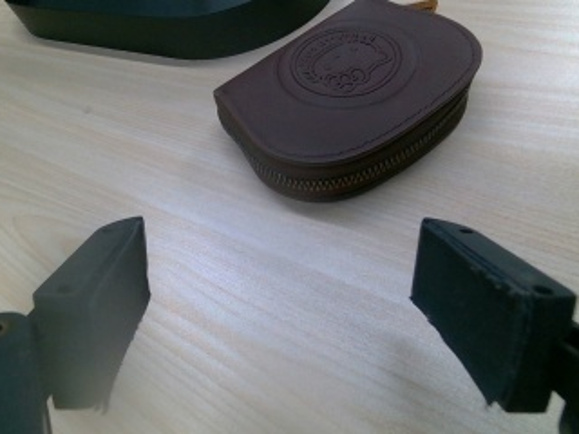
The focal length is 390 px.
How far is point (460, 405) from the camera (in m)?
0.119
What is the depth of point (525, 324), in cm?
6.5
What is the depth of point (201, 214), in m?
0.183
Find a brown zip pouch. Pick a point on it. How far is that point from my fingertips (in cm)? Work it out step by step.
Where the fingertips would meet: pixel (276, 239), depth ≈ 11.2 cm
Brown zip pouch: pixel (348, 103), depth ≈ 15.9 cm
Ahead = object depth - fingertip depth = 15.9 - 11.2 = 4.7 cm
Right of the fingertips ≈ 3.3 cm
Down from the fingertips ≈ -5.2 cm
Total distance = √(ahead² + right² + down²) = √(4.7² + 3.3² + (-5.2)²) = 7.7 cm
